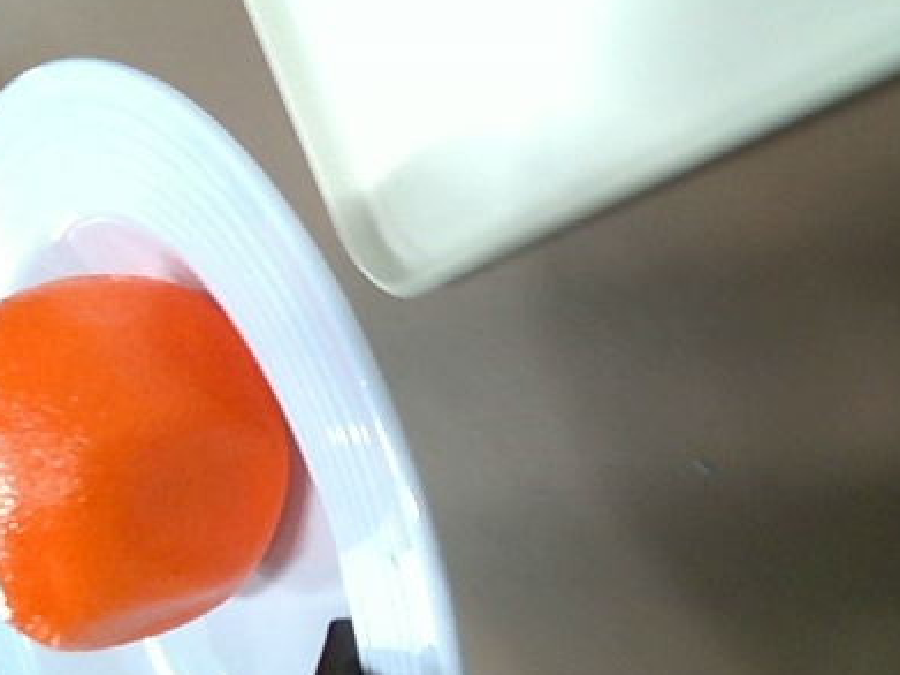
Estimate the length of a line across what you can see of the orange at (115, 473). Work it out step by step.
Real span ≈ 7.3 cm
Edges: (24, 290), (187, 617)
Apparent span = √((187 - 24)² + (617 - 290)²) = 365 px
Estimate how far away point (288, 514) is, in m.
0.194
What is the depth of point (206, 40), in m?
0.450
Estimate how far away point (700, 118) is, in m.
0.229
